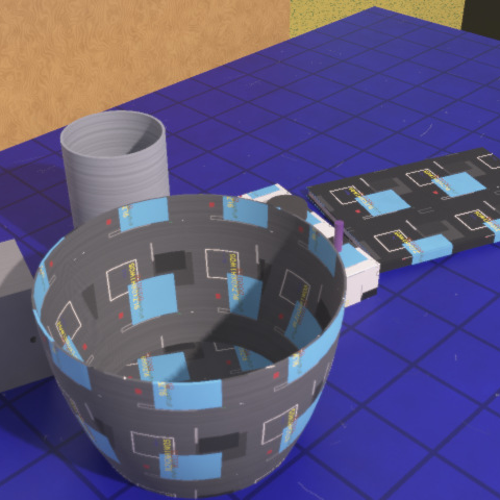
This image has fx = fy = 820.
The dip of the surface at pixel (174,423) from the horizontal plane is 85 deg.
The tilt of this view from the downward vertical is 55 deg.
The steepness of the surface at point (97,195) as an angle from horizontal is 90 deg.
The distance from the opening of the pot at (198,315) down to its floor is 4.2 in.
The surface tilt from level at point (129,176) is 90 deg.
